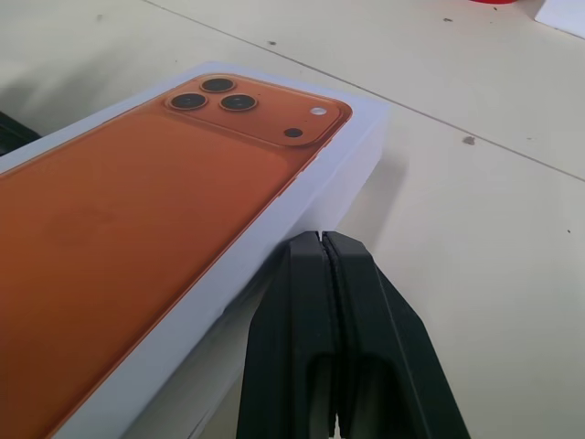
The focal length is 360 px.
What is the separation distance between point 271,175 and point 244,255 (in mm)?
29

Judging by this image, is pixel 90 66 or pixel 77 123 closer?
pixel 77 123

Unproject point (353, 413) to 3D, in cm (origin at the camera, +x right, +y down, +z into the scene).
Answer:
(1.1, 3.4, 6.3)

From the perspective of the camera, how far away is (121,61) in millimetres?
221

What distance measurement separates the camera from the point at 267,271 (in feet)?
0.281

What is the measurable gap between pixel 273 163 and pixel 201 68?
3.23 inches

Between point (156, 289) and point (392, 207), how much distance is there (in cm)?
11.6

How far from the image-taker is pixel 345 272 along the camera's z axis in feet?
0.235

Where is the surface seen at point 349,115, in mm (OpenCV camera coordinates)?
(22, -37, 128)

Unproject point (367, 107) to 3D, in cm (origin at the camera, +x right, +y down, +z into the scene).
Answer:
(2.9, -4.1, 13.3)

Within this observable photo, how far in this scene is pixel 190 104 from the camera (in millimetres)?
136

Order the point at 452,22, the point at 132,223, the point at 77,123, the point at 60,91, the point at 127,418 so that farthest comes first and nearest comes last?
the point at 452,22
the point at 60,91
the point at 77,123
the point at 132,223
the point at 127,418

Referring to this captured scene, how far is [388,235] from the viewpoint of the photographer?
15.2 centimetres

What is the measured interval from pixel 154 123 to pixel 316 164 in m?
0.061

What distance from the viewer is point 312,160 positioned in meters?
0.108

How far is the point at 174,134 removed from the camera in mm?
121

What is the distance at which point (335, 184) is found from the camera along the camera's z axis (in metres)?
0.108

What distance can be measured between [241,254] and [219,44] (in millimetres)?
205

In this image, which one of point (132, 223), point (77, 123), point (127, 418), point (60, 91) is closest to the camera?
point (127, 418)

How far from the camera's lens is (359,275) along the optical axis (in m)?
0.071

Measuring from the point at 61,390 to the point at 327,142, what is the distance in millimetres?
92

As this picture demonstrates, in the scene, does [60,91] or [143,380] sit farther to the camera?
[60,91]

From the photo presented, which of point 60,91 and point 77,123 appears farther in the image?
point 60,91
